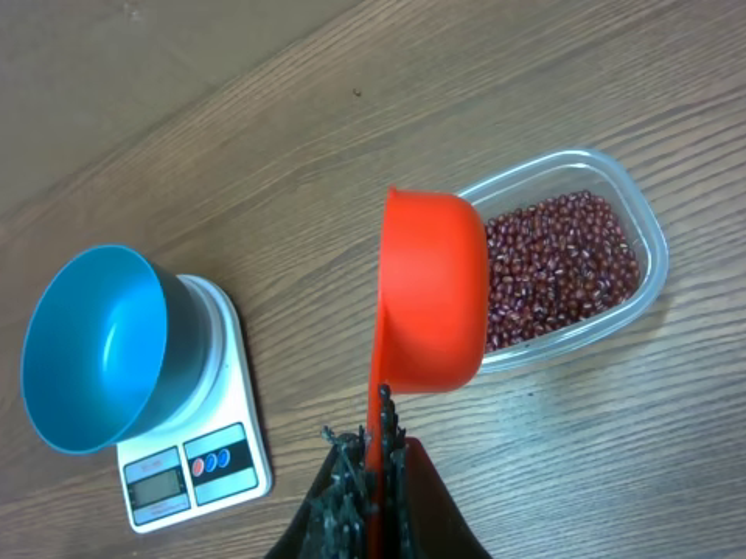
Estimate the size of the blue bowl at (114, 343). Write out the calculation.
Actual size ≈ 16.4 cm
Opposite edges: (52, 446), (162, 270)
Size in pixels = √((162 - 52)² + (446 - 270)²) = 208 px
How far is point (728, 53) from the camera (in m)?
0.36
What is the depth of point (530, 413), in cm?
35.6
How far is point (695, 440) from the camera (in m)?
0.31
